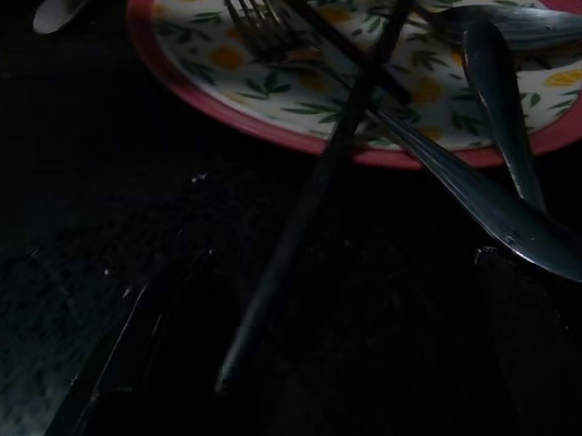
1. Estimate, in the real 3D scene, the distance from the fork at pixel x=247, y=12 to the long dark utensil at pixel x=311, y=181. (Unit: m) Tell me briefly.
It's about 0.105 meters.
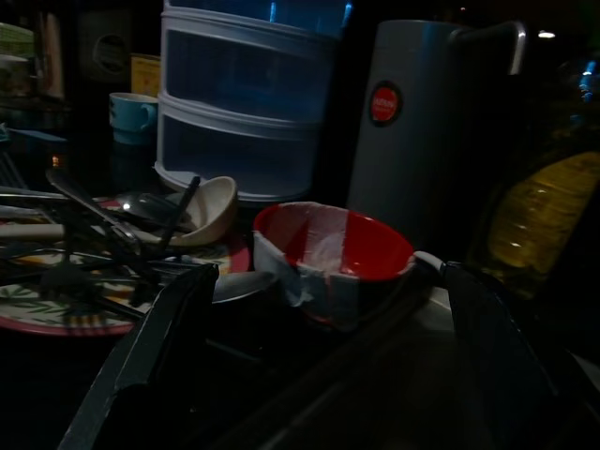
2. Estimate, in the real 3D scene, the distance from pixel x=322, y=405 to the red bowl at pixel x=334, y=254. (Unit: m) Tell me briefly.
It's about 0.133 meters.
